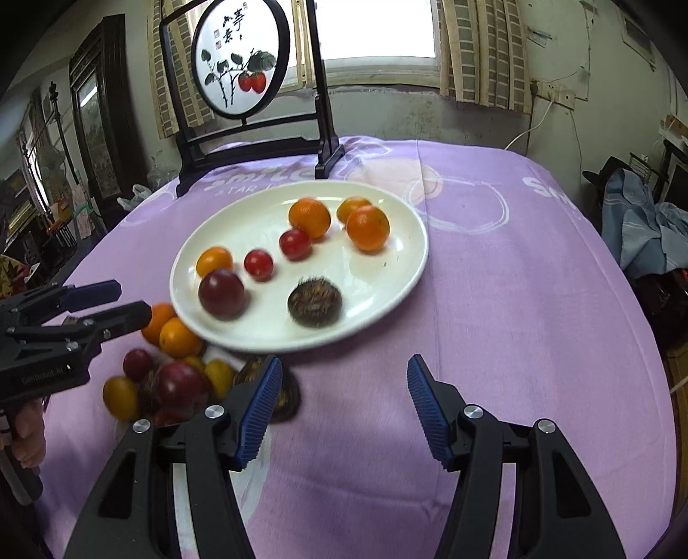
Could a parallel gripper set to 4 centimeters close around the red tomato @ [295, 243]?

yes

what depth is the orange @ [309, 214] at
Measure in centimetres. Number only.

25.7

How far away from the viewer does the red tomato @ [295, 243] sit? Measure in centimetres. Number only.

24.7

